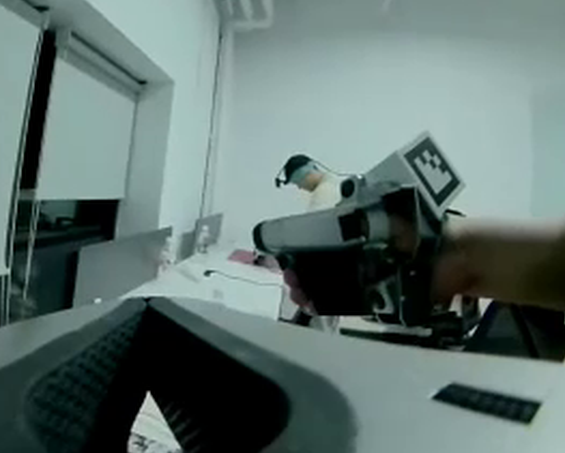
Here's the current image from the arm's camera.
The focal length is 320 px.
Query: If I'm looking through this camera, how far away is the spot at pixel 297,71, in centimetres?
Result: approximately 273.2 cm
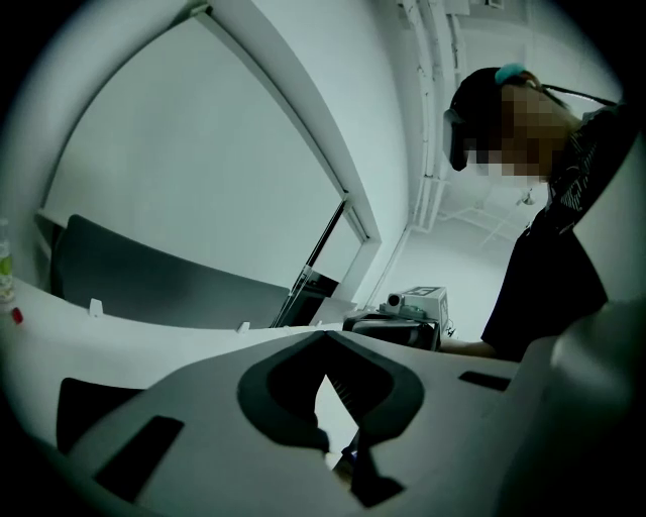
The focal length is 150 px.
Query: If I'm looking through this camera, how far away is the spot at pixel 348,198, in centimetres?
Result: approximately 115.5 cm
